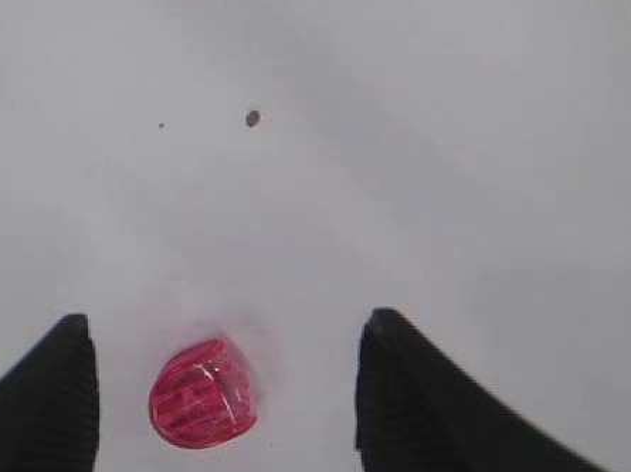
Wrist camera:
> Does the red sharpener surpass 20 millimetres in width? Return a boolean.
True
